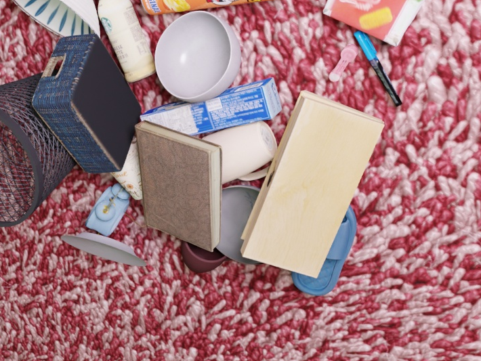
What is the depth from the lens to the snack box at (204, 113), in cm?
99.8
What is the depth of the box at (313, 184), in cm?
91.0
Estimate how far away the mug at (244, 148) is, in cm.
100.0
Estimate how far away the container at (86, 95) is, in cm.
99.6
